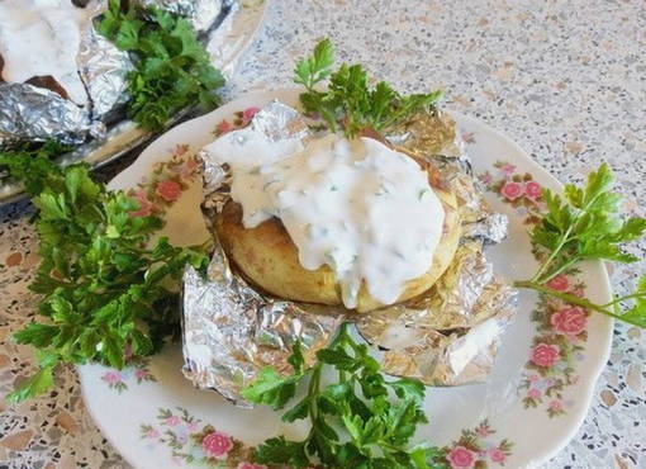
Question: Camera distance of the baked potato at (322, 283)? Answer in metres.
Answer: around 0.498 metres

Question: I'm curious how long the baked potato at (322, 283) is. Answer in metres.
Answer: around 0.100 metres

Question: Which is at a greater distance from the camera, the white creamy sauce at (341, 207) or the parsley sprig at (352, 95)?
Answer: the parsley sprig

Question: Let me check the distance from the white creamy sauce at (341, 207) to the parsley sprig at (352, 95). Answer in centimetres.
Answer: around 10.5 centimetres

